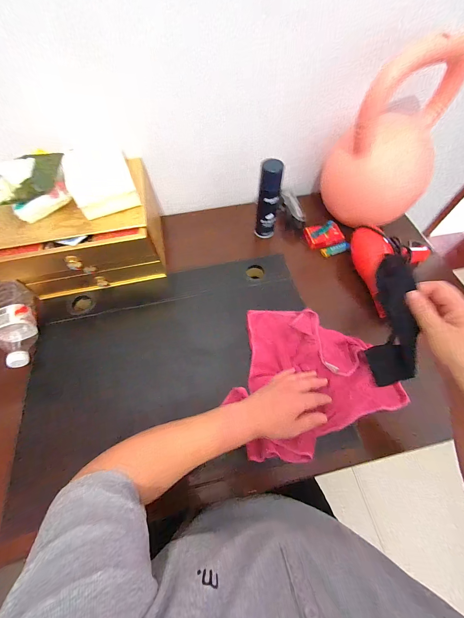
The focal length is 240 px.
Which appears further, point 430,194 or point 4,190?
point 430,194

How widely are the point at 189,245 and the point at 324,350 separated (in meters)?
0.542

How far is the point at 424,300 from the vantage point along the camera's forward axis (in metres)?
0.321

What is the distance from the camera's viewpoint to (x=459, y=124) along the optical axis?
2.804 feet

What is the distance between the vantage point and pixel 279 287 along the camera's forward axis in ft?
1.976

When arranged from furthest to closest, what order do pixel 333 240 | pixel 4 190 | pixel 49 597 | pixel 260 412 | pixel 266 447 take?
pixel 333 240 → pixel 4 190 → pixel 266 447 → pixel 260 412 → pixel 49 597

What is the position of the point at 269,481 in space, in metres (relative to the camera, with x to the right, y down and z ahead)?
(0.087, 0.402, 0.572)

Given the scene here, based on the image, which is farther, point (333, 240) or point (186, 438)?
point (333, 240)

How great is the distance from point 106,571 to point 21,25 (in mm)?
1194

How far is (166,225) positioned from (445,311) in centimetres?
72.6

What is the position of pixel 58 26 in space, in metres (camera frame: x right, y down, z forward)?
(-0.500, -0.818, 0.703)

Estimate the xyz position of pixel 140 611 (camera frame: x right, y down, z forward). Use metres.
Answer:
(-0.071, 0.234, 0.190)

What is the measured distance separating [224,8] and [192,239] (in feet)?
2.225

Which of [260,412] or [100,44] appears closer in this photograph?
[260,412]

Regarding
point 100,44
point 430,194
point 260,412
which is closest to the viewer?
point 260,412

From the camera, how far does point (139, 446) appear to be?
324 mm

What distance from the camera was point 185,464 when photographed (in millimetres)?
326

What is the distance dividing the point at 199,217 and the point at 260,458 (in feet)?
2.251

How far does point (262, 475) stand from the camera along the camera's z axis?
1.893ft

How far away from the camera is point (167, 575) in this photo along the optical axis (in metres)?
0.232

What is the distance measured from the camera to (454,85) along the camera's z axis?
495 millimetres

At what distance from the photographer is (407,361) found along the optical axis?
1.146ft

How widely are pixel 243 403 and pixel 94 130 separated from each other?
939mm
